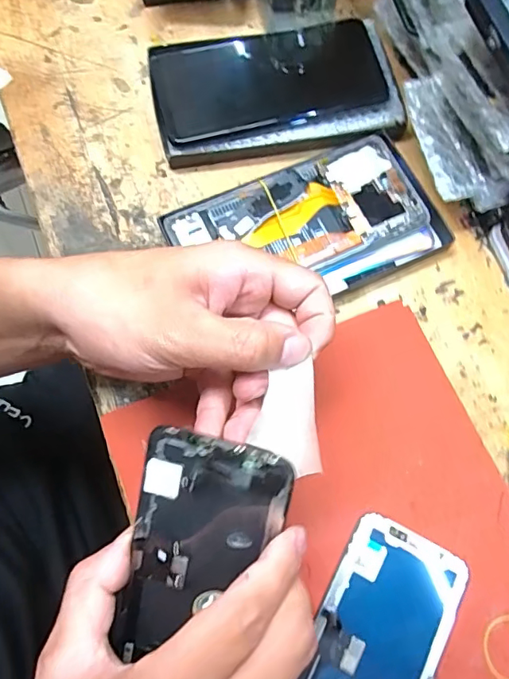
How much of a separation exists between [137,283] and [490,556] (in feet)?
0.783

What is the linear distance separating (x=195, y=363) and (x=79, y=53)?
299mm

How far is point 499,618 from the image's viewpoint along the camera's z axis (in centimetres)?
25.7

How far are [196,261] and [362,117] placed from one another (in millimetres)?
206

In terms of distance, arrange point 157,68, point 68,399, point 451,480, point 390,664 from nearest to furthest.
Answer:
point 390,664, point 451,480, point 157,68, point 68,399

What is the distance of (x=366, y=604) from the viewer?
0.262 metres

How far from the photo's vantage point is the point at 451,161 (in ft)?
1.034

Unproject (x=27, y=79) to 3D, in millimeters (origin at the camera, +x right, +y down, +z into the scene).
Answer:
(-164, -189, 379)

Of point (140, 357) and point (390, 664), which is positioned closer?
point (140, 357)

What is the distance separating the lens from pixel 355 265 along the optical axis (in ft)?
1.083

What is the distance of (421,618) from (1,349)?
0.263 metres

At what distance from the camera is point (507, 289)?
324 mm

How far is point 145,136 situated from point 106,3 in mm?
123

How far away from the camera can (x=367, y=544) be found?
271 mm

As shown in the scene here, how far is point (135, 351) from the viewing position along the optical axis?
21.7cm

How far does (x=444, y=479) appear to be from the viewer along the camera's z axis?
283 mm

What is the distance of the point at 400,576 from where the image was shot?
0.266 metres

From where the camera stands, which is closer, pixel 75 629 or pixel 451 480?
pixel 75 629

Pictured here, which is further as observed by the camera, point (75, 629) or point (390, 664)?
point (390, 664)

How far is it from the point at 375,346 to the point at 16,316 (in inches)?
7.96

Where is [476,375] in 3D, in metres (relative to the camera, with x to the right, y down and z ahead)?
(0.143, 0.023, 0.308)

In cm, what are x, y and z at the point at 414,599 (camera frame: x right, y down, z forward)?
(8.8, 14.3, 26.3)

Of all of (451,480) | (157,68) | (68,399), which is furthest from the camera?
(68,399)
